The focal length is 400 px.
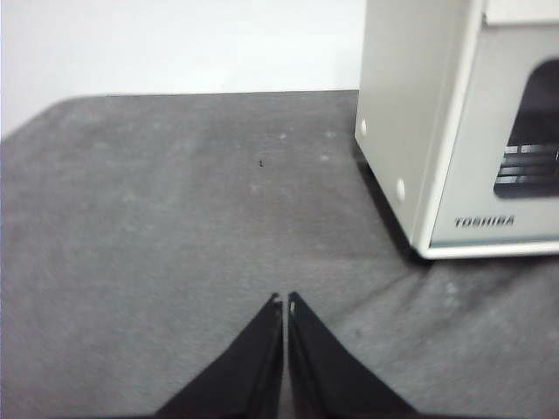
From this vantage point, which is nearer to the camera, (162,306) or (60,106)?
(162,306)

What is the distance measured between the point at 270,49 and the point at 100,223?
0.43 meters

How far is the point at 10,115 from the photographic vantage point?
0.70 meters

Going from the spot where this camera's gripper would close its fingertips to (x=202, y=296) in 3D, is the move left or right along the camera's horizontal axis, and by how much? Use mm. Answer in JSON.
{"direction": "left", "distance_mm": 61}

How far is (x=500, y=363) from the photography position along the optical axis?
9.40 inches

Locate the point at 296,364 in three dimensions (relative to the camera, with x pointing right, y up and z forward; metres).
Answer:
(0.002, -0.035, 0.090)

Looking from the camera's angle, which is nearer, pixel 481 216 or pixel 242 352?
pixel 242 352

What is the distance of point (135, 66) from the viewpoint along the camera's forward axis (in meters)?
0.67

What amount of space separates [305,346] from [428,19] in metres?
0.22

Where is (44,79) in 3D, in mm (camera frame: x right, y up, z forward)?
(-408, 221, 675)

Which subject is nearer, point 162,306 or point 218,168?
point 162,306

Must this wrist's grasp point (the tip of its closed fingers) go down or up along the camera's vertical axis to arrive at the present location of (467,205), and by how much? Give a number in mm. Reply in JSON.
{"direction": "up", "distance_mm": 30}

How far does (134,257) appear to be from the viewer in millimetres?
326

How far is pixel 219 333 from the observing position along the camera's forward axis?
0.26 m

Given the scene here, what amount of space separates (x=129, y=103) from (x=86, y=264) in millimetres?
423

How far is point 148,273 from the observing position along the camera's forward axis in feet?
1.02

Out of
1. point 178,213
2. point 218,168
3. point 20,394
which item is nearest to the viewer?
point 20,394

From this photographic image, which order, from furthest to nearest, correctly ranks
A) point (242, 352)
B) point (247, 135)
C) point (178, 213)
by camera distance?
point (247, 135) > point (178, 213) > point (242, 352)

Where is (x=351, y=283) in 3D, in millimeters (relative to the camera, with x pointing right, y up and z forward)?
(49, -55, 297)

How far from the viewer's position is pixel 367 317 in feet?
0.89

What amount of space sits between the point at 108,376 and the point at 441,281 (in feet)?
0.77

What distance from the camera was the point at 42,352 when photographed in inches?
9.82

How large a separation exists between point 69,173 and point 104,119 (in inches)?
7.17

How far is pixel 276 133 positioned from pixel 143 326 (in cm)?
34.5

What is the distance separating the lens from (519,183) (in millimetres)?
257

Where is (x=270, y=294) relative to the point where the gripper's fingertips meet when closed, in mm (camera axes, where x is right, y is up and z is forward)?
(-11, -35, 157)

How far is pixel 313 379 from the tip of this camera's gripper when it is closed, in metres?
0.06
